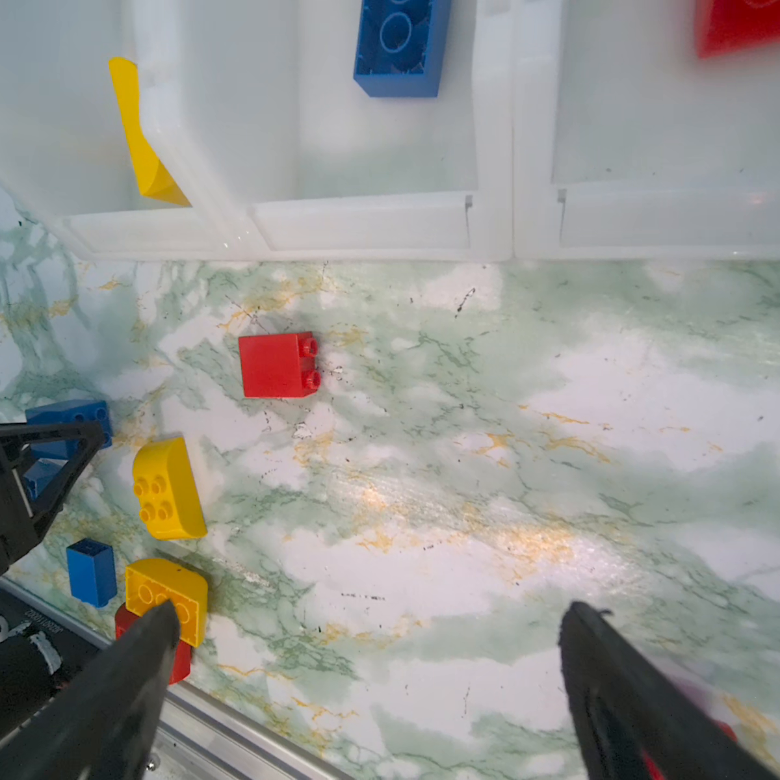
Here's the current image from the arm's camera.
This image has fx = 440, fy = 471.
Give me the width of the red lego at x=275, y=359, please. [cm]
4.1 cm
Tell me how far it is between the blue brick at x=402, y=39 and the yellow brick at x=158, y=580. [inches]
12.3 in
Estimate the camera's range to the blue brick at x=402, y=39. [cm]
17.9 cm
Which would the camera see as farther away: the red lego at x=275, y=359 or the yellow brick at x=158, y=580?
the yellow brick
